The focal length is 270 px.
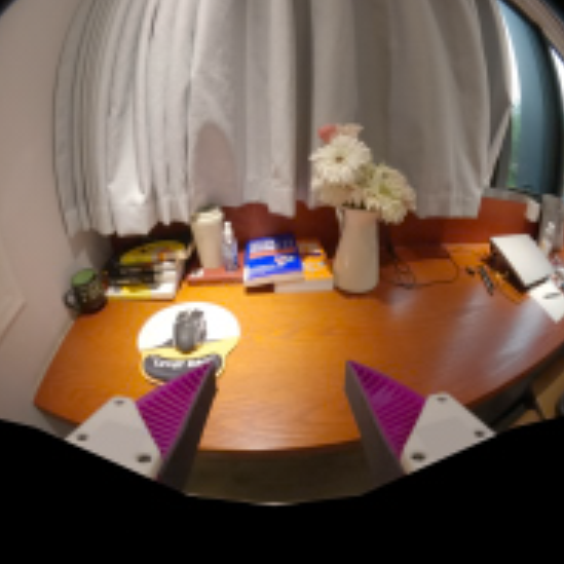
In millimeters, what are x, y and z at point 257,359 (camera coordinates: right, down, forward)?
(-47, 149, 506)

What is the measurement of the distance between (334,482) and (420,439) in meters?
1.15

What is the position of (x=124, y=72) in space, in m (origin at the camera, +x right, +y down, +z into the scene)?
(-0.347, -0.453, 0.372)

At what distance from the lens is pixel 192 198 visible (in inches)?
23.28

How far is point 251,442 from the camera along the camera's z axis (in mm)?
362

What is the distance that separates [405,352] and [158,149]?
0.67m

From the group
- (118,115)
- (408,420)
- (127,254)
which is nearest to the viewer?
(408,420)

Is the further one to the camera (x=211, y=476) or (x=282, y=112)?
(x=211, y=476)

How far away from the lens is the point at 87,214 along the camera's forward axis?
1.859 ft

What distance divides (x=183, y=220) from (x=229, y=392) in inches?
15.78

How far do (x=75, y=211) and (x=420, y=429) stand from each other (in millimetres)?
799

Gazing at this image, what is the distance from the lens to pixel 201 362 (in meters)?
0.47

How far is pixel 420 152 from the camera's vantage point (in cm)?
56.9

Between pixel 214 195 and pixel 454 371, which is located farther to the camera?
pixel 214 195

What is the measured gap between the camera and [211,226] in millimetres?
652

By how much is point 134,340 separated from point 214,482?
0.82 metres

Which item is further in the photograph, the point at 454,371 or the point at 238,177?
the point at 238,177

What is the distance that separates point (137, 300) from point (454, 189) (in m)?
0.94

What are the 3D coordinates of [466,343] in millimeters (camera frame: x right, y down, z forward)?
(418, 148, 492)

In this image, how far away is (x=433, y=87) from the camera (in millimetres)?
461

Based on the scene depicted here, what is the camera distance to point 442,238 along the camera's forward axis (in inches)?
34.04

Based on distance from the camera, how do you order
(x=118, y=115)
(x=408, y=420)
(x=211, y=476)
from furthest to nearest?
(x=211, y=476) > (x=118, y=115) > (x=408, y=420)

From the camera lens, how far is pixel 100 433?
0.228 feet
